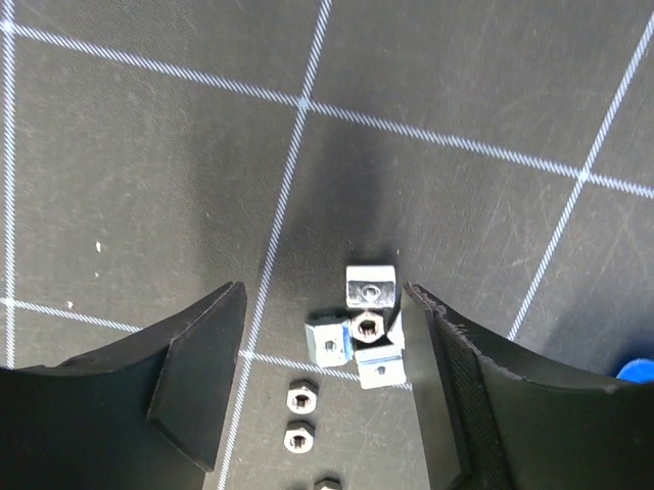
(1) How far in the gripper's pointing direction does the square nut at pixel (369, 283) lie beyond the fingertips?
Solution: 1 cm
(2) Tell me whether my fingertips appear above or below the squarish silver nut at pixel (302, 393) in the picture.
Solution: above
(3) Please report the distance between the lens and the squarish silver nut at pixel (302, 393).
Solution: 18 cm
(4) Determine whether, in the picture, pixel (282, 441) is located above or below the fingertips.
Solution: below
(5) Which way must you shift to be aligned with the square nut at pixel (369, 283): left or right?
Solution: right
